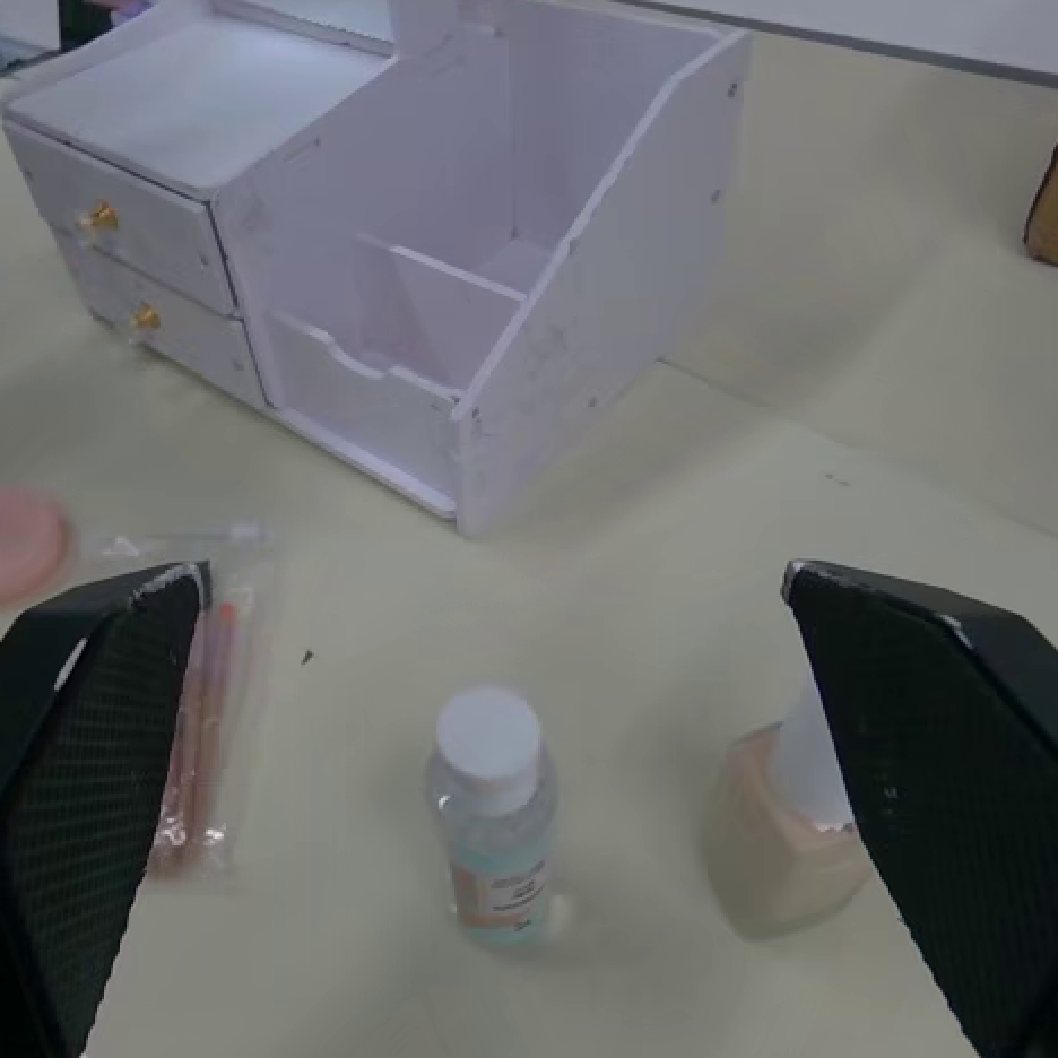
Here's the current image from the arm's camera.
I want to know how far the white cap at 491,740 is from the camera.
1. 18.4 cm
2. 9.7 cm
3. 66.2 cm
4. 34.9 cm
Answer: 1. 18.4 cm
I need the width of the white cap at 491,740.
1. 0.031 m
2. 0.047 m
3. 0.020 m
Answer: 3. 0.020 m
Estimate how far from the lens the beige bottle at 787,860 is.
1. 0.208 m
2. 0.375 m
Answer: 1. 0.208 m
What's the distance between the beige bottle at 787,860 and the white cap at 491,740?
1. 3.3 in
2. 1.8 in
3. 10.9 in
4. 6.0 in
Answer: 1. 3.3 in
